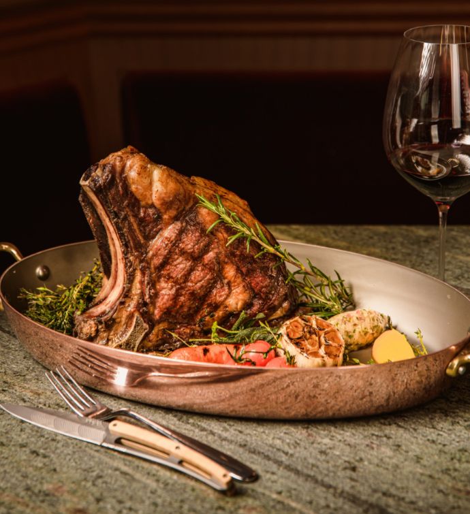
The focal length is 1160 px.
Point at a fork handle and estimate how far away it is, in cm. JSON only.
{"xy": [203, 448], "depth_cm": 91.2}
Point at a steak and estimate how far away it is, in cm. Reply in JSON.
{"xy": [171, 259], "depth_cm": 111.4}
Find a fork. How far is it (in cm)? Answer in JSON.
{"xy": [107, 413], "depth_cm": 97.8}
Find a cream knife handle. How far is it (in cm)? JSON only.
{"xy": [168, 451], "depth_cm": 90.6}
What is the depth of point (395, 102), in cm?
114.7
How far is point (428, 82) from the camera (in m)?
1.123
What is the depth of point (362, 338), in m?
1.102
